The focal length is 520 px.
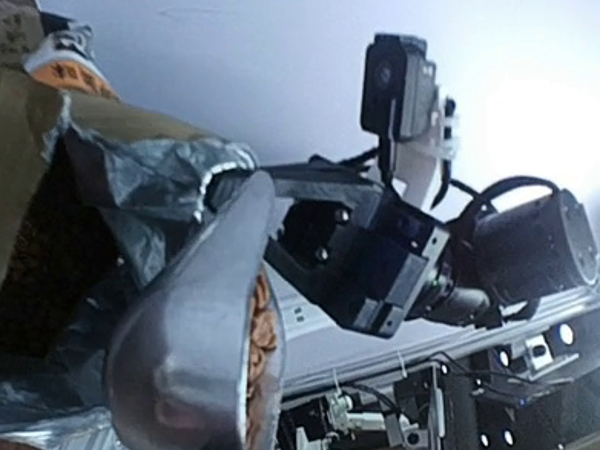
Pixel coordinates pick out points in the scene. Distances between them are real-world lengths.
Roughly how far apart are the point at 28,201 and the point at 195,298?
8.0 centimetres

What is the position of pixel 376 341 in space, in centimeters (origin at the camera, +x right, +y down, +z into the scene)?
(12.7, 19.0, 82.6)

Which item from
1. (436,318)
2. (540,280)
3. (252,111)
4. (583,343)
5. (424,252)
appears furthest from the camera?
(583,343)

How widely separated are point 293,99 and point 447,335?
1.486 feet

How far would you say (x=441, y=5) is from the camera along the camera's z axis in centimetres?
68.5

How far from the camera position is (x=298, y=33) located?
2.261 ft

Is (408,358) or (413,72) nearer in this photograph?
(413,72)

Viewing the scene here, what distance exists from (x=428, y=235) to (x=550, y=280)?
0.085 metres

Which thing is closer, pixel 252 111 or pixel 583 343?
pixel 252 111

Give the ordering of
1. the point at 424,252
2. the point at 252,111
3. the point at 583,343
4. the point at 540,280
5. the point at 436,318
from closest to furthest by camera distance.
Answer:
the point at 424,252
the point at 540,280
the point at 436,318
the point at 252,111
the point at 583,343

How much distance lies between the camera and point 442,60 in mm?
710

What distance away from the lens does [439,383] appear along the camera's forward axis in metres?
0.802

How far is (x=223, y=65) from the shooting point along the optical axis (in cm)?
69.8

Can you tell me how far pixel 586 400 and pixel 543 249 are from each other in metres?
3.991

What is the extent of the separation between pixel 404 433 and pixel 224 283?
3.036ft

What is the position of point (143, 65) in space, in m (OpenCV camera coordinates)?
(-0.221, -0.229, 0.691)

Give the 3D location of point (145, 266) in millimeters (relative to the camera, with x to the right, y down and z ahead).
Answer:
(-73, 20, 236)

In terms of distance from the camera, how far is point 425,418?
2.899ft

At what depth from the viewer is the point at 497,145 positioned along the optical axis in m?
0.754

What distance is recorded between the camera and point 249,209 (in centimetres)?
12.6

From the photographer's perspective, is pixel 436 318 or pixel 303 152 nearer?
pixel 436 318

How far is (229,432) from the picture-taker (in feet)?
0.284

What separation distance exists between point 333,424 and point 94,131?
1.363 metres
